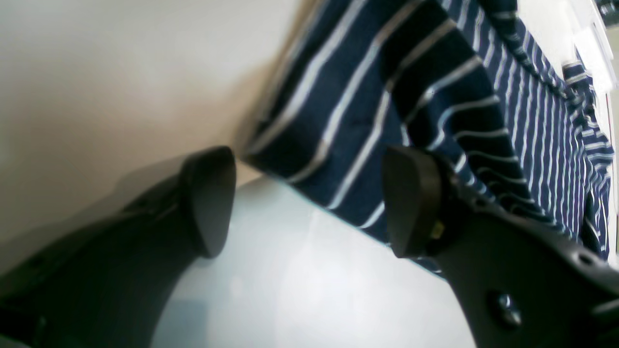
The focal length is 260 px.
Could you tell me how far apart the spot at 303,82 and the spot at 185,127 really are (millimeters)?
58
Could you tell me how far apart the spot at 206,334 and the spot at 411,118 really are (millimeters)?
157
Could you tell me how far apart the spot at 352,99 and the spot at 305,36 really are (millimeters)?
40
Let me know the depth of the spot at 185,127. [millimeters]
102
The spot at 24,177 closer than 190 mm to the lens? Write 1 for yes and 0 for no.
1
